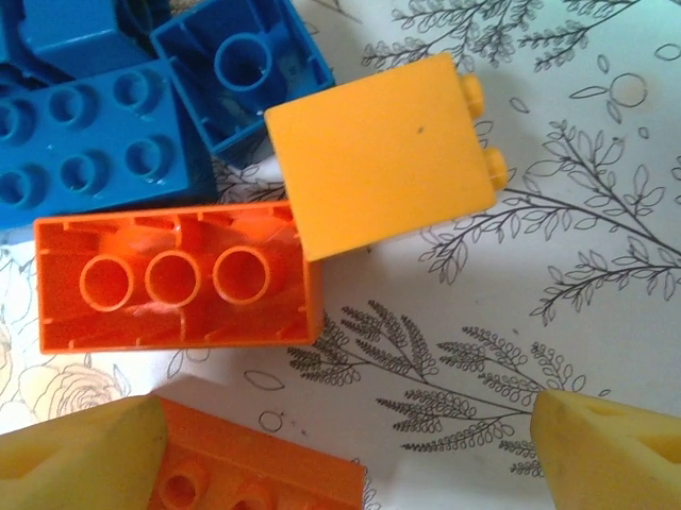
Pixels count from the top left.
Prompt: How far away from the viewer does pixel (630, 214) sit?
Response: Its depth is about 106 mm.

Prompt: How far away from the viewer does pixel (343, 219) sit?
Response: Its depth is about 81 mm.

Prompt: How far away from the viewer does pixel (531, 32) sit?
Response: Its depth is about 109 mm.

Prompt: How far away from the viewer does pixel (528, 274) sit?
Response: Its depth is about 108 mm.

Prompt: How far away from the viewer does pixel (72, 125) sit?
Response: Its depth is about 94 mm.

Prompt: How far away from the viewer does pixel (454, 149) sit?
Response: Its depth is about 79 mm.

